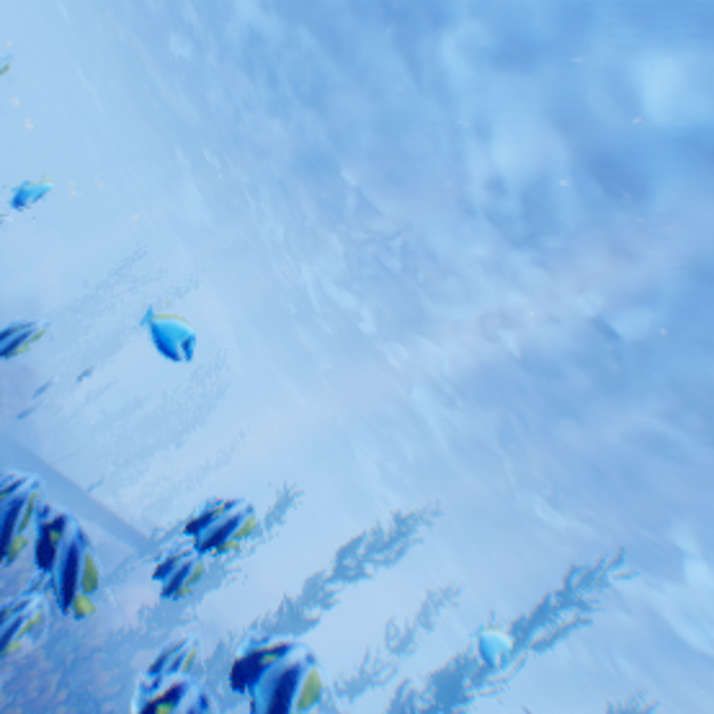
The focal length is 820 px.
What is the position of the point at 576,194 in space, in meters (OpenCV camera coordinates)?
(3.99, -3.16, 16.06)

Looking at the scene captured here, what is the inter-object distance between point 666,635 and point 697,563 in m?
5.14

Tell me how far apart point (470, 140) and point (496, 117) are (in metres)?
1.36

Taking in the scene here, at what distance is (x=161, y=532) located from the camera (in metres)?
18.4

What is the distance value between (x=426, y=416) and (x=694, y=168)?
65.2 feet

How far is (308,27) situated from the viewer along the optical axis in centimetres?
2046

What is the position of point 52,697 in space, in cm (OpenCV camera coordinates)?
(-418, 447, 1169)

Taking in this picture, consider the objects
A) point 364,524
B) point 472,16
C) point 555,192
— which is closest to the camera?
point 472,16

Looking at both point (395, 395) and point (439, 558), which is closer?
point (395, 395)

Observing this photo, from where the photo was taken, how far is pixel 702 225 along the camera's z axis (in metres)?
14.0

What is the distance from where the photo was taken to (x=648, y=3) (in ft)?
38.5

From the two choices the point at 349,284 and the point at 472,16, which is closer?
the point at 472,16

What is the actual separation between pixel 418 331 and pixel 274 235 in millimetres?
10282

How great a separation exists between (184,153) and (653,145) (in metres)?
30.6

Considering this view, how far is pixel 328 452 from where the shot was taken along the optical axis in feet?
178

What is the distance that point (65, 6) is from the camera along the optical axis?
4383 centimetres

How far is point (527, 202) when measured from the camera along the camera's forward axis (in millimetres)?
17558

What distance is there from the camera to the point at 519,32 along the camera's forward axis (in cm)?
1423

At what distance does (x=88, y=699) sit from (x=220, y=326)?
5026 centimetres

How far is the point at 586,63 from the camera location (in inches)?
531

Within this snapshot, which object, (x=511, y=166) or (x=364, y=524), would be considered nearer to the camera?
(x=511, y=166)

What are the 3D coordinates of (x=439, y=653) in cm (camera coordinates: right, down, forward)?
(471, 1883, 6186)

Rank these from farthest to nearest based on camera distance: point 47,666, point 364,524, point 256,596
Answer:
point 364,524 > point 256,596 > point 47,666
